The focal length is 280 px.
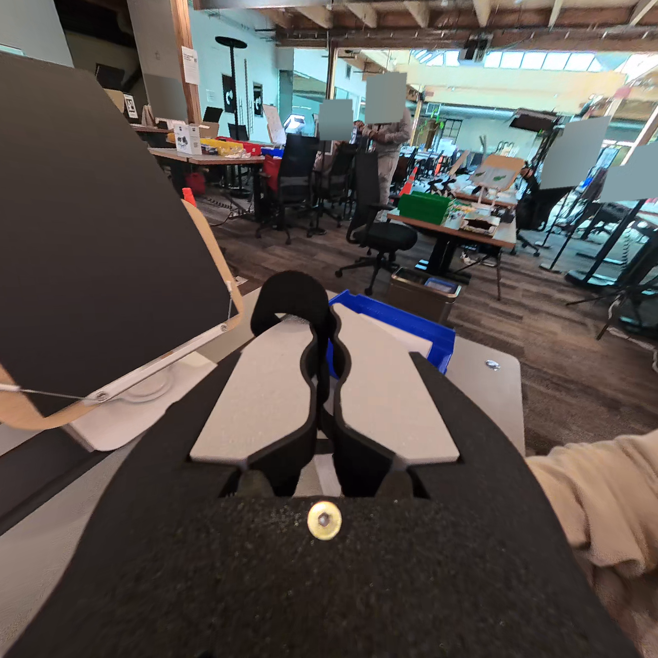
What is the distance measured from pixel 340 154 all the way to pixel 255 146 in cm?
96.8

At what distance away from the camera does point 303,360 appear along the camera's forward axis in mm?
93

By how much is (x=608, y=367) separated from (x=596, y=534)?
2.255 m

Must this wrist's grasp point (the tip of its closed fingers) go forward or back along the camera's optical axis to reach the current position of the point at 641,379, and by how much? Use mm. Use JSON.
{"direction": "forward", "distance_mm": 1670}

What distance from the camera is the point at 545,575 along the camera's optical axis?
4.5 centimetres

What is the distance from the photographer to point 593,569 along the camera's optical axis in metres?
0.366

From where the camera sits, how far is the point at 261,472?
60 millimetres

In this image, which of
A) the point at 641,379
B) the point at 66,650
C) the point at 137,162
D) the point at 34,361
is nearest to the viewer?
the point at 66,650

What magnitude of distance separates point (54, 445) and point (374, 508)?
1.876ft

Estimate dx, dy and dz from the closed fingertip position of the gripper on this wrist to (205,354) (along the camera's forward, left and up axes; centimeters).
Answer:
(46.2, 26.9, -6.6)

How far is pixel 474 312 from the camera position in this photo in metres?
2.337

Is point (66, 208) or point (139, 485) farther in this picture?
point (66, 208)

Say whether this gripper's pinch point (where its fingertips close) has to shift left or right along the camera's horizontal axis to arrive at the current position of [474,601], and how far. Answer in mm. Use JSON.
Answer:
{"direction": "right", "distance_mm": 22}

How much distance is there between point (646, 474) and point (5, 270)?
772 mm

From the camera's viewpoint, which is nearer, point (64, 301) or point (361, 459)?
point (361, 459)

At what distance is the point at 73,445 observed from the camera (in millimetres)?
416

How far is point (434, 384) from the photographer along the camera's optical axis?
8.3 centimetres

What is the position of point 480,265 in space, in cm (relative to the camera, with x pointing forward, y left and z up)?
(326.1, -178.8, 74.7)

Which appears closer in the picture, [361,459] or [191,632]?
[191,632]

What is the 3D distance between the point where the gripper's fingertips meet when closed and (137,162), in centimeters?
48.0

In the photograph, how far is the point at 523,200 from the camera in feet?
11.435

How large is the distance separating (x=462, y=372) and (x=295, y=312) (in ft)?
2.110

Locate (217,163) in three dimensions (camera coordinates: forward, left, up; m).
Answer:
(2.395, 0.968, 1.438)

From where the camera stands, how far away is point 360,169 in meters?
2.047

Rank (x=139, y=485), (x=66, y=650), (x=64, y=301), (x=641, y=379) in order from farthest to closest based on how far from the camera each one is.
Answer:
(x=641, y=379), (x=64, y=301), (x=139, y=485), (x=66, y=650)

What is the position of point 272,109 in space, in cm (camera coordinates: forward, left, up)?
(370.8, 75.3, 294.8)

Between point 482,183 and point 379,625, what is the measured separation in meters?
2.871
